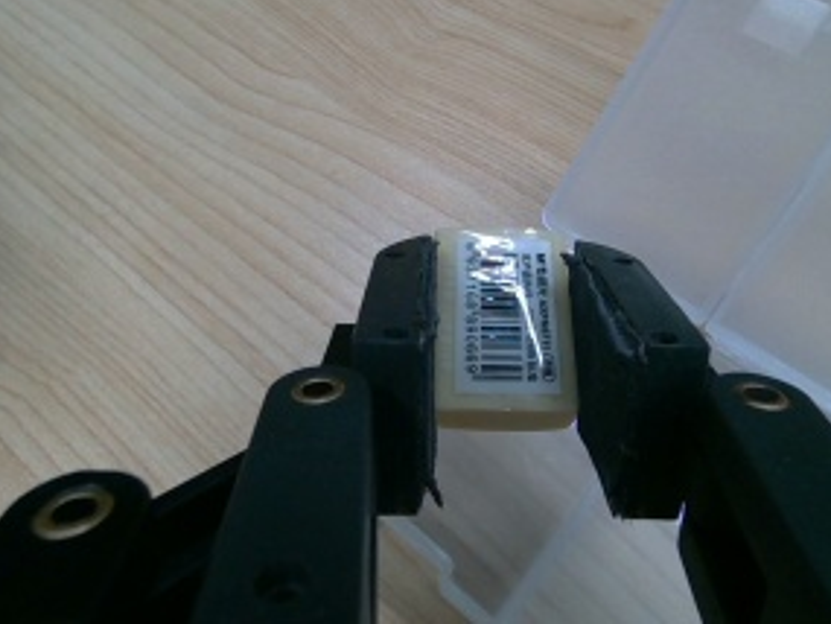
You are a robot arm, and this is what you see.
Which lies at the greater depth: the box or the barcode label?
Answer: the box
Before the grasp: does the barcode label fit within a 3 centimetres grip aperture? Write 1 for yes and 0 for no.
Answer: 1
